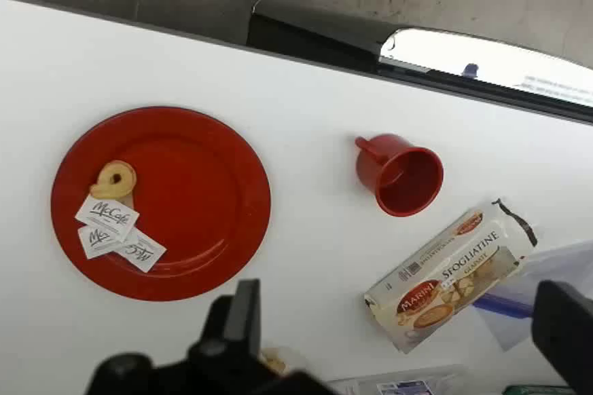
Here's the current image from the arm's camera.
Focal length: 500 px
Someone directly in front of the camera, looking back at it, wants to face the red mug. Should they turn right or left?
Left
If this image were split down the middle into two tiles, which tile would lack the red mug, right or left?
Left
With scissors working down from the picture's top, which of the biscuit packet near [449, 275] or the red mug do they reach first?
The red mug
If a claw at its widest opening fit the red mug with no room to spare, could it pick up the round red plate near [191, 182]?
No
